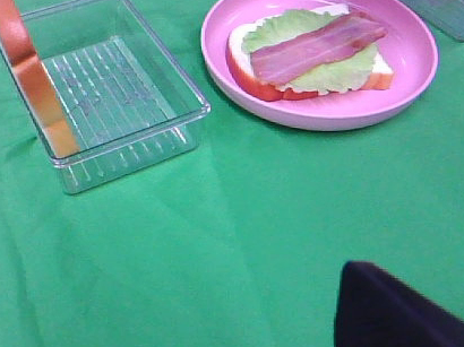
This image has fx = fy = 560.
Q1. Measured only along the gripper's pointing direction, how far away from the fingertips is the lettuce in cm?
A1. 38.2 centimetres

Q2. My fingers vs the bacon: how far apart, left to right in cm?
A2. 12.2 centimetres right

Q3. Is the lettuce sitting left or right of the fingertips?
A3. Right

